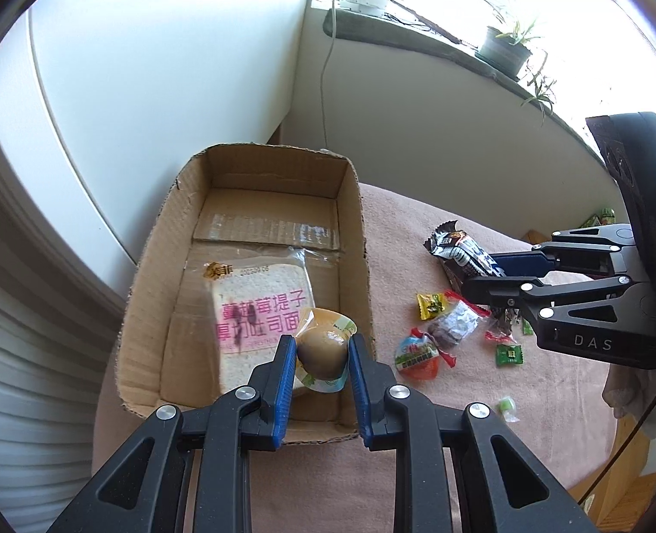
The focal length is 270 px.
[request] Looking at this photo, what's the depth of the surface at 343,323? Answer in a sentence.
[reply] Relative to the camera, the surface at 343,323 sits at a depth of 129 mm.
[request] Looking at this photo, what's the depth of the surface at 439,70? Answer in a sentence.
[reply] Relative to the camera, the surface at 439,70 sits at a depth of 461 mm.
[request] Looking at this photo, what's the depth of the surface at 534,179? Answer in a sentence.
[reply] Relative to the camera, the surface at 534,179 sits at a depth of 625 mm.
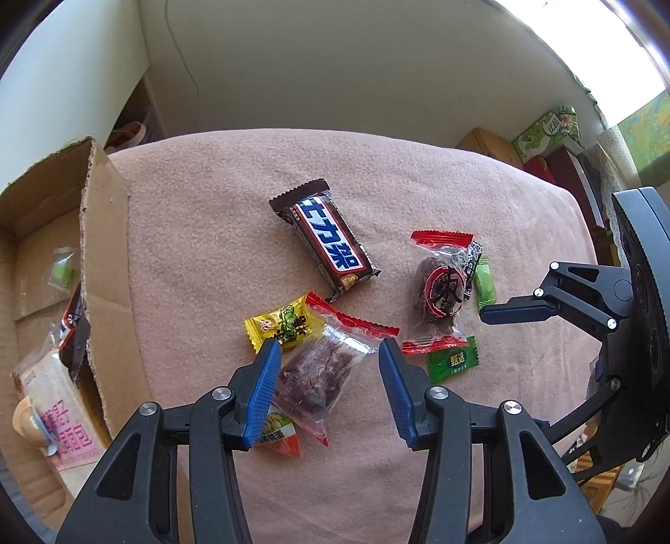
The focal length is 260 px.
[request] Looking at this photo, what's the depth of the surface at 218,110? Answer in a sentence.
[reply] Relative to the camera, the surface at 218,110 sits at a depth of 501 mm.
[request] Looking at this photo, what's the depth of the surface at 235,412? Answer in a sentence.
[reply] Relative to the camera, the surface at 235,412 sits at a depth of 69 mm.
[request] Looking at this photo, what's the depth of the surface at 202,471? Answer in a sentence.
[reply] Relative to the camera, the surface at 202,471 sits at a depth of 43 mm.
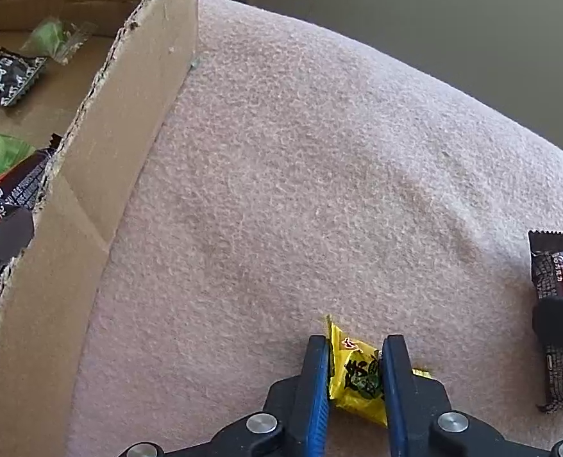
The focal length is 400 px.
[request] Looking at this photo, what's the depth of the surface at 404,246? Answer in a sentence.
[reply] Relative to the camera, the surface at 404,246 sits at a depth of 139 mm.
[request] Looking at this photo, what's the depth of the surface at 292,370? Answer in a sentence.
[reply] Relative to the camera, the surface at 292,370 sits at a depth of 120 mm.
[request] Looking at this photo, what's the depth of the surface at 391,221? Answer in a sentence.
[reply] Relative to the camera, the surface at 391,221 sits at a depth of 142 mm.
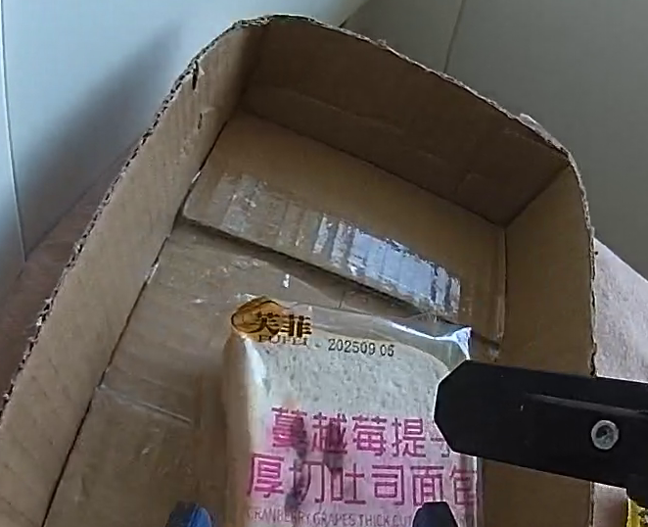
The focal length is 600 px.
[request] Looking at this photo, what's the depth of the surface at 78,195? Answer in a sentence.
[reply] Relative to the camera, the surface at 78,195 sits at a depth of 241 mm.
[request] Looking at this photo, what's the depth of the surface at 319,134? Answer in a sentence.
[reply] Relative to the camera, the surface at 319,134 sits at a depth of 293 mm.
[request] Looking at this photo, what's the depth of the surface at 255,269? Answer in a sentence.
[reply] Relative to the camera, the surface at 255,269 sits at a depth of 241 mm.
